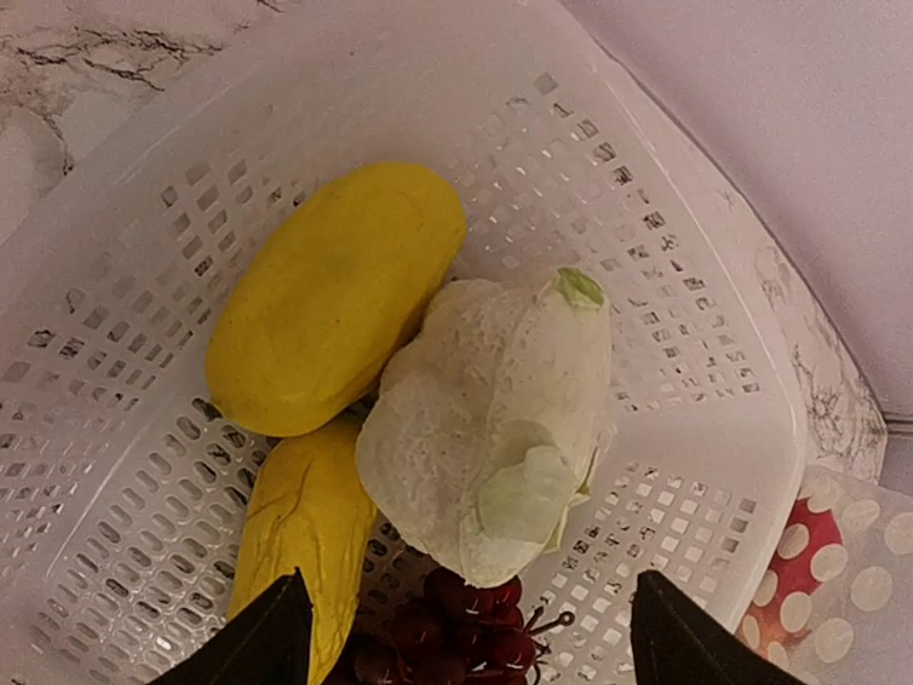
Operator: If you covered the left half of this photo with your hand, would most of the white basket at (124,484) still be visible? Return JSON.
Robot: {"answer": "no"}
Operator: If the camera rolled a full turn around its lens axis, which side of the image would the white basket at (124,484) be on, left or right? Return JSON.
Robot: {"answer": "left"}
